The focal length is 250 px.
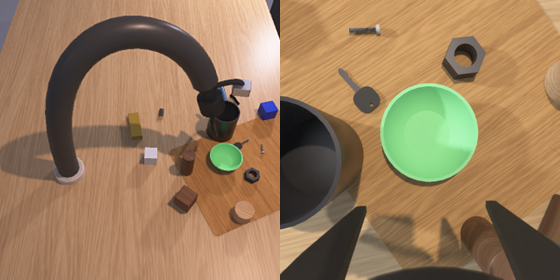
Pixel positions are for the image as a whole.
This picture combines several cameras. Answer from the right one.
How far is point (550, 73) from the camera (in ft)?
0.917

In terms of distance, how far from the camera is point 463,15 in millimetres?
285

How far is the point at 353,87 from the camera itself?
0.888 feet

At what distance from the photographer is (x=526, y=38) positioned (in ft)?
0.953

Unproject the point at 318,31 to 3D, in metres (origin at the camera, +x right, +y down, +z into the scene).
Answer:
(-0.108, -0.116, 0.272)

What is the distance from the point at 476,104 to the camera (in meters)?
0.284

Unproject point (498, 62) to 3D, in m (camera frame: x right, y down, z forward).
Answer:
(0.089, -0.088, 0.287)

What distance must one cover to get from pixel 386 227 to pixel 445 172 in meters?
0.089

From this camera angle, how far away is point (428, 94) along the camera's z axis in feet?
0.856

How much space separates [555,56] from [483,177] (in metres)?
0.164

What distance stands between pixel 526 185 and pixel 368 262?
194mm

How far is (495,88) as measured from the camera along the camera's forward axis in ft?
0.938

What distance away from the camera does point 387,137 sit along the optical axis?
0.829 ft

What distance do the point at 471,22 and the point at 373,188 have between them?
215 millimetres
